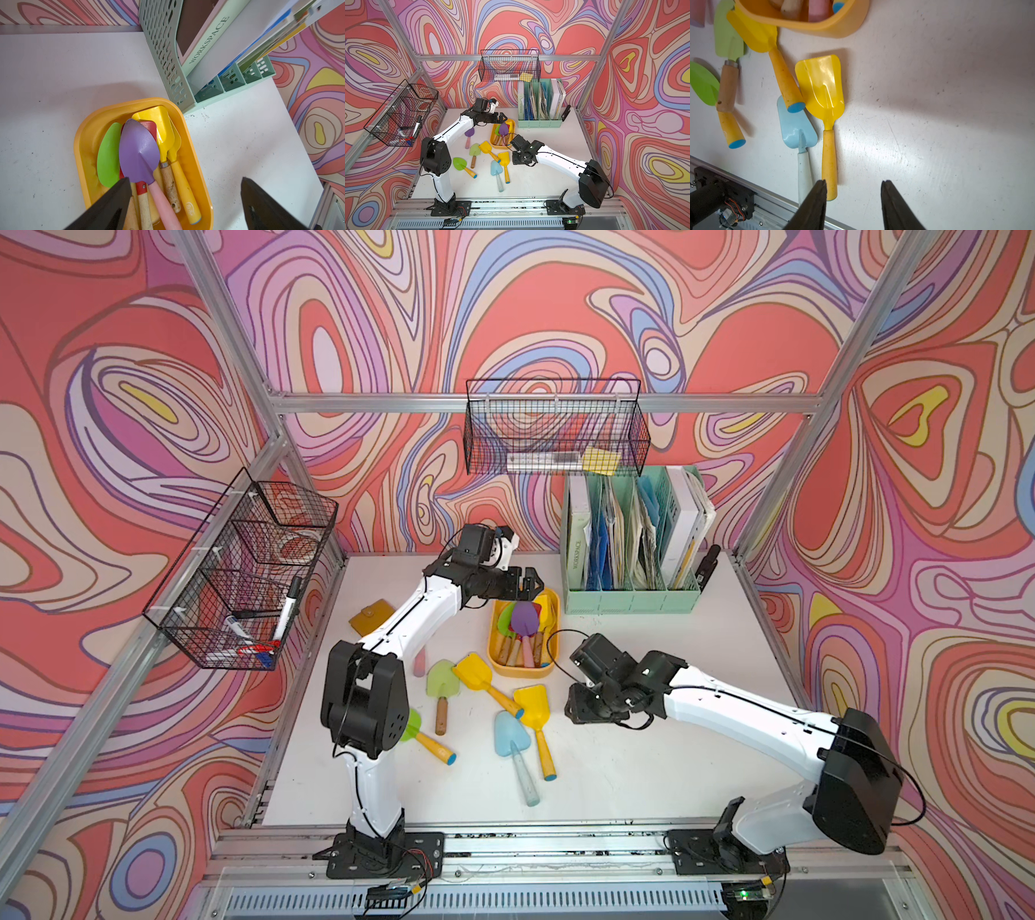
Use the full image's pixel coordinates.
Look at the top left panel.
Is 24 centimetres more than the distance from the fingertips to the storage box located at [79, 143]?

yes

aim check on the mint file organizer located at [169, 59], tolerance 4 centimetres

no

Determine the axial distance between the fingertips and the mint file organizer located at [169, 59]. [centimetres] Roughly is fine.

approximately 22 centimetres

